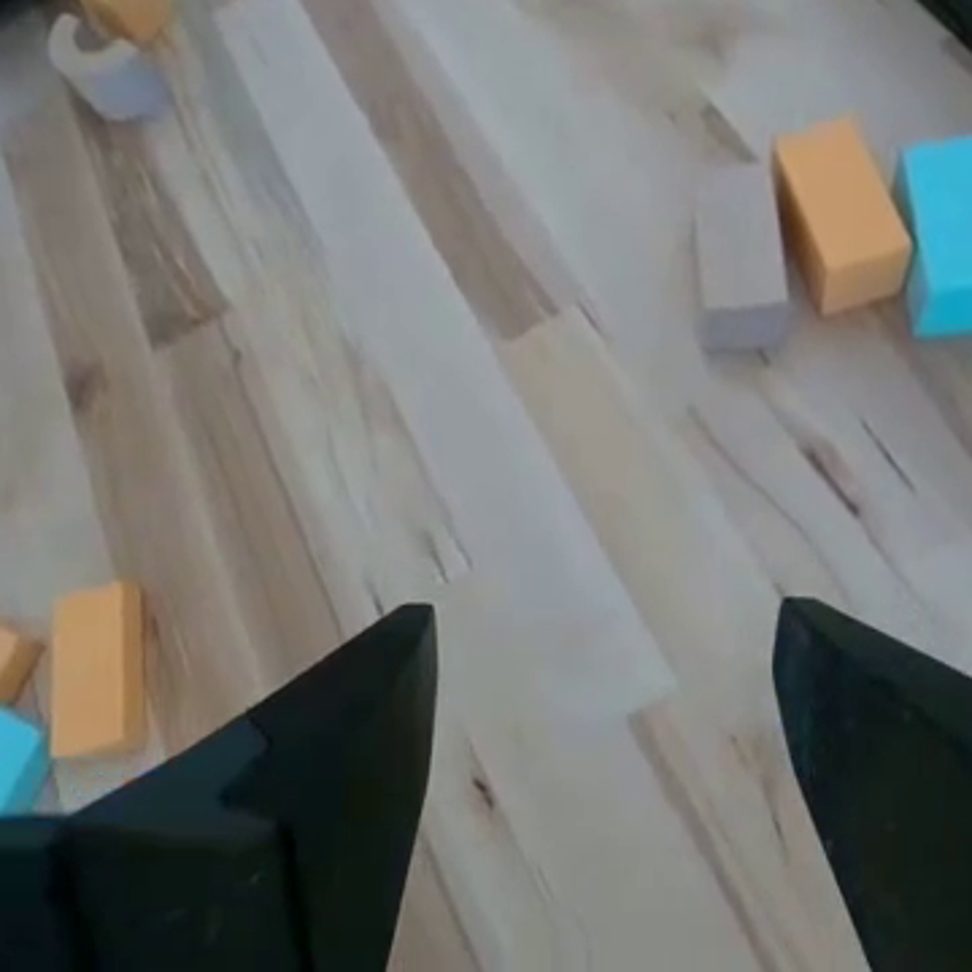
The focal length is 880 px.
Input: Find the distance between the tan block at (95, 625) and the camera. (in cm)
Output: 32.6 centimetres
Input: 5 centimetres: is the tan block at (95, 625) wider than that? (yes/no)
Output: no
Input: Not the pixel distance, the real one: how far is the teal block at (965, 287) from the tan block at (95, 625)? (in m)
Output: 0.329 metres
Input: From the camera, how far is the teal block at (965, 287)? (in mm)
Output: 285 millimetres
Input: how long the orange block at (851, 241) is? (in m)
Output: 0.066 metres
